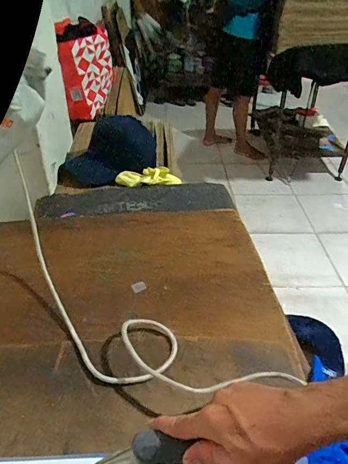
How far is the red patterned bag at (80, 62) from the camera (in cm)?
124.7
